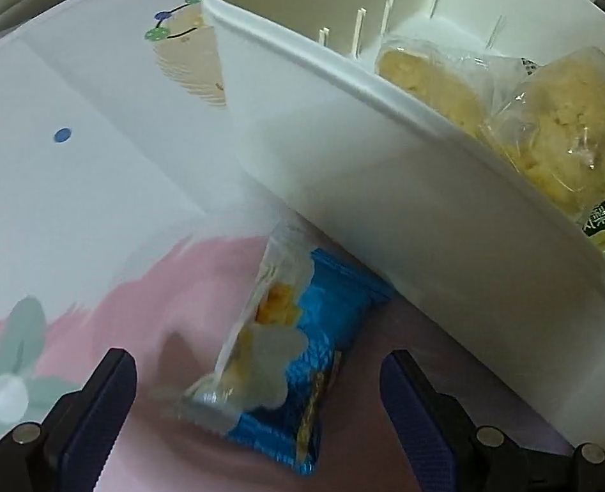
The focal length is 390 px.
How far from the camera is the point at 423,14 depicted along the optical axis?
10.39 inches

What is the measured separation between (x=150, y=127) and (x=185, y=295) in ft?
0.311

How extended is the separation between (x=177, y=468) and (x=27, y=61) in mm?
274

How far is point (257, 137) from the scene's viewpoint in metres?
0.142

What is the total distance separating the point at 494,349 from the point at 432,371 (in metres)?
0.027

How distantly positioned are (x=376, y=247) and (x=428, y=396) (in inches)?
2.51

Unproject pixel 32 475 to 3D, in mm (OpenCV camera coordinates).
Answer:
(-51, 45, 53)

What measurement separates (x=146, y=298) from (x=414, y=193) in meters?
0.107

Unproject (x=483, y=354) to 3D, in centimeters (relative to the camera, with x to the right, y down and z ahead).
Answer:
(7.3, 4.2, 14.0)

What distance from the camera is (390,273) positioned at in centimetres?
14.7

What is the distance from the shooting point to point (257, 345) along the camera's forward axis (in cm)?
12.3

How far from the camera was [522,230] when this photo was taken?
3.43 inches

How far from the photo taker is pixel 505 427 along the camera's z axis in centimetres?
13.9

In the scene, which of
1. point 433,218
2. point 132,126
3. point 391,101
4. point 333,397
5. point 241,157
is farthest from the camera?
point 132,126

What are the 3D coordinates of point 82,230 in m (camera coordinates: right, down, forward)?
(-0.097, -0.007, 0.155)

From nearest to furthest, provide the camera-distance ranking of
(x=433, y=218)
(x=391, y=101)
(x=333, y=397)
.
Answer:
(x=391, y=101) → (x=433, y=218) → (x=333, y=397)

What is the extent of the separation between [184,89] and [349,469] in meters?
0.203

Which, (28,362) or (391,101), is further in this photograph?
(28,362)

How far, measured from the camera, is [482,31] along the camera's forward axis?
0.839ft

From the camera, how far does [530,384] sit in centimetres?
12.9

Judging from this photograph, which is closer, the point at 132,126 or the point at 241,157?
the point at 241,157

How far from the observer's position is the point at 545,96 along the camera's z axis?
142mm
